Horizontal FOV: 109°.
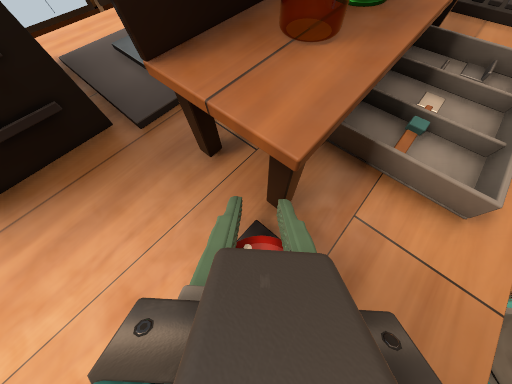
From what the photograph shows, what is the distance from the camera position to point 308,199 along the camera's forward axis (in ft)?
0.686

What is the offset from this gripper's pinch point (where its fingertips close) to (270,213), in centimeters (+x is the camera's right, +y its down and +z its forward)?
(1.3, 1.1, 3.4)

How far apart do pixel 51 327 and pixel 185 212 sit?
145 millimetres

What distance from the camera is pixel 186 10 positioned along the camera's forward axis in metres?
0.140

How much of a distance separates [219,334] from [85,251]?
23.6 centimetres

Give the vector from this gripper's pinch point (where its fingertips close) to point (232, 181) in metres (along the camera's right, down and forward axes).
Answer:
(-0.032, -0.026, 0.054)

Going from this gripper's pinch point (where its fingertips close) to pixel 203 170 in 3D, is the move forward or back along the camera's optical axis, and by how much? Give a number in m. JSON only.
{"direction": "forward", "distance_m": 0.062}

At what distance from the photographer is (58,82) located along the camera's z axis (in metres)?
0.203

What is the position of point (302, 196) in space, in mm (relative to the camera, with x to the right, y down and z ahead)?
(53, 5, 211)

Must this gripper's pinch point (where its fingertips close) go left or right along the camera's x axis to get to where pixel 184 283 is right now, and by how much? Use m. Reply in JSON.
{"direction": "left", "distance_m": 0.071}

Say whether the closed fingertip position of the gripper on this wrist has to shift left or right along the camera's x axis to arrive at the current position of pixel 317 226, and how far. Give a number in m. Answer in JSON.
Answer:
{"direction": "right", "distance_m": 0.062}

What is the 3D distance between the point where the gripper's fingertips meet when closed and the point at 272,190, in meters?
0.020

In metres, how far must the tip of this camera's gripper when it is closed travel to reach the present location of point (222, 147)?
0.117

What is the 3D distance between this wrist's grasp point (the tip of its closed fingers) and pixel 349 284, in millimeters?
110

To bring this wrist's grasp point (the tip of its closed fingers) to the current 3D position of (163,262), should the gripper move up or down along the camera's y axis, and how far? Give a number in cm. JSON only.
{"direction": "down", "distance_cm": 5.7}

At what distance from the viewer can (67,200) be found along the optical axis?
215mm

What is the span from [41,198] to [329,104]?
1.059ft

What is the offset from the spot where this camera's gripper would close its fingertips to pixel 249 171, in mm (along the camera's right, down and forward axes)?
(-11, -38, 60)

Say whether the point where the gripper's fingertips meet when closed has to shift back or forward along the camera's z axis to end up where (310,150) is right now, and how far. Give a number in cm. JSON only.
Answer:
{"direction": "back", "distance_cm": 6.7}

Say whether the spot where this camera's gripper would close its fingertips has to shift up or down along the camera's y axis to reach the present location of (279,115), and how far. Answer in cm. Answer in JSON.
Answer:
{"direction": "up", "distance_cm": 6.0}
